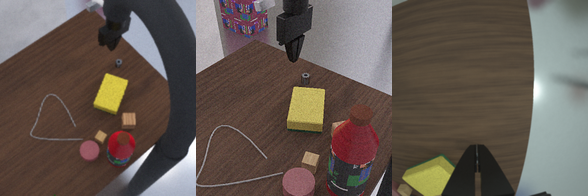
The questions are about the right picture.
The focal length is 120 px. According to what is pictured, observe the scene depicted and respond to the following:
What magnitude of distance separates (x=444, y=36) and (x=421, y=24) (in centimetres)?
4.2

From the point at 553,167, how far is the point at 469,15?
195.8 cm

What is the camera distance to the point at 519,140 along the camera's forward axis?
18.8 centimetres

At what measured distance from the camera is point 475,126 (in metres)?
0.174

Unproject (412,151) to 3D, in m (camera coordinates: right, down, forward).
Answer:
(-0.141, 0.101, 0.176)

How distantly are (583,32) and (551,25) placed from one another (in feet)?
1.639

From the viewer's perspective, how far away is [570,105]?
1173 millimetres

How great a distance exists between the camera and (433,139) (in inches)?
6.81

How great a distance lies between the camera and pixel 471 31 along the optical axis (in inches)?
5.51

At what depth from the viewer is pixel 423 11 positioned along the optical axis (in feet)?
0.403

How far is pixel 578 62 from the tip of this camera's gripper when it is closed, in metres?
1.445

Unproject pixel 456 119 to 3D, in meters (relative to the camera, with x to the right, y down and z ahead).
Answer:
(-0.048, 0.031, 0.168)

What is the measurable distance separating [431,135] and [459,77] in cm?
10.4

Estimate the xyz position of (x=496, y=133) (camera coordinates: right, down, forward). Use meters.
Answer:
(0.010, 0.055, 0.180)

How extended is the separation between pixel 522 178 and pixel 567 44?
68.19 inches

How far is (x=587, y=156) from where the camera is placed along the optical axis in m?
1.509

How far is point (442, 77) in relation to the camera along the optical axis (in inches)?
5.95

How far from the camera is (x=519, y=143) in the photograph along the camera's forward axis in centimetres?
19.0

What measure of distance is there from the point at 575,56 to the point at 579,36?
266 mm
